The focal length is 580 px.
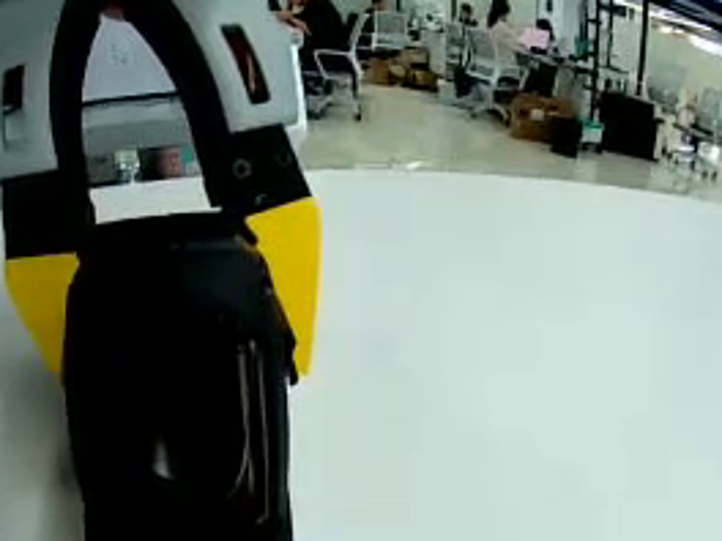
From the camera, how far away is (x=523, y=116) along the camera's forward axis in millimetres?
4280

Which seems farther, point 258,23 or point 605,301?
point 605,301

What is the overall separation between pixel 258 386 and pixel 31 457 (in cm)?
11.6

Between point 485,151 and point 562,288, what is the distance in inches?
144.30

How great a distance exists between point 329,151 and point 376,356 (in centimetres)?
331.6

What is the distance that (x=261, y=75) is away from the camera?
15.3 cm

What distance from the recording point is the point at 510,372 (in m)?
0.241

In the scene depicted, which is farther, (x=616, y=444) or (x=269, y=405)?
(x=616, y=444)

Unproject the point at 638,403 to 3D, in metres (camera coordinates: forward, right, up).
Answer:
(0.233, 0.127, -0.050)

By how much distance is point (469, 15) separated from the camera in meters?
5.675

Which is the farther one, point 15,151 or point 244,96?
point 244,96

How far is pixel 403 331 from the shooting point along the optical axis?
26.1 centimetres

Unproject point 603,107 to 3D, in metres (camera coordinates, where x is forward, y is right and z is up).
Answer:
(4.307, 2.015, 1.368)

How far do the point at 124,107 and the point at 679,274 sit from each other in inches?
34.94

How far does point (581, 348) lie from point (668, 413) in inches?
2.16

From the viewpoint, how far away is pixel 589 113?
428.1 centimetres

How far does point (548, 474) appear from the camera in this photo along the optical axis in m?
0.188

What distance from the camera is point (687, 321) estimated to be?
316mm

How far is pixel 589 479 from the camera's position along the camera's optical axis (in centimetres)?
18.7

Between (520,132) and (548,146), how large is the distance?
0.231m

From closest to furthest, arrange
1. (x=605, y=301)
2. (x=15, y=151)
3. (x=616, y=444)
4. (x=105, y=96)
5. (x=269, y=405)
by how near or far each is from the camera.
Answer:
(x=269, y=405), (x=15, y=151), (x=616, y=444), (x=605, y=301), (x=105, y=96)

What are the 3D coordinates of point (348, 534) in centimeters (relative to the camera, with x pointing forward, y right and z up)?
(15.5, -0.1, -7.5)

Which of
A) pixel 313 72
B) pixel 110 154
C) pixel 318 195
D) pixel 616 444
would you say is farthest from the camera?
pixel 313 72
